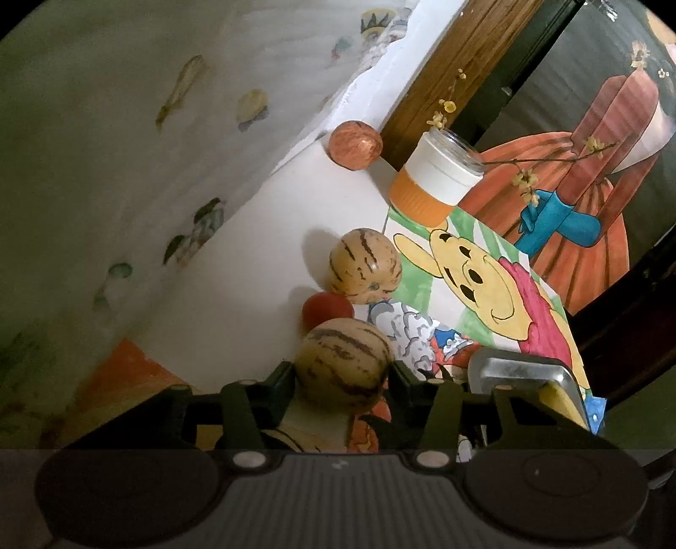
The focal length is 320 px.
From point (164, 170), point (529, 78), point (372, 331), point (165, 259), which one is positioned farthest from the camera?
point (529, 78)

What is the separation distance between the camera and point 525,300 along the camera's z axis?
1.276ft

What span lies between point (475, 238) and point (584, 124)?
0.427 metres

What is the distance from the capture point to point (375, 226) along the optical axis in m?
0.313

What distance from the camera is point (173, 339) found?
0.477ft

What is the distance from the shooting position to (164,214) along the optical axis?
0.307 feet

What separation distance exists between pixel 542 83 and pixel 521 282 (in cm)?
41.8

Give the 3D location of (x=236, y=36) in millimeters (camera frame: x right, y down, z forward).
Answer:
(-32, -78, 67)

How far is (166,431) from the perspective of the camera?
2.66 inches

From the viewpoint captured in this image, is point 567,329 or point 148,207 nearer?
point 148,207

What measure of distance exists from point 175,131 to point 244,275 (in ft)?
0.424

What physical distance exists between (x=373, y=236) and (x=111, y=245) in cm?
16.2

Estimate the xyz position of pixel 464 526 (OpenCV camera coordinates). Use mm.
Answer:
(21, 39, 39)

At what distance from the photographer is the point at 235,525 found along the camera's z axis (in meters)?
0.040

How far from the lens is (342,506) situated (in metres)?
0.046

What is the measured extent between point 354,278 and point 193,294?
0.326 ft

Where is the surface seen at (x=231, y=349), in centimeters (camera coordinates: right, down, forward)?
(-5.9, 3.0, 16.1)

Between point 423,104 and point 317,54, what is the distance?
300 millimetres

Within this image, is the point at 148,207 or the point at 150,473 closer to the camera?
the point at 150,473

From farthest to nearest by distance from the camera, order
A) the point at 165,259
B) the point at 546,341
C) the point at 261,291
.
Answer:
the point at 546,341 → the point at 261,291 → the point at 165,259

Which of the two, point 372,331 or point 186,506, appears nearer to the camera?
point 186,506

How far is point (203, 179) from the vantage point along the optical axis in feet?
0.345

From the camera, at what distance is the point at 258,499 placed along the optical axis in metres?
0.047
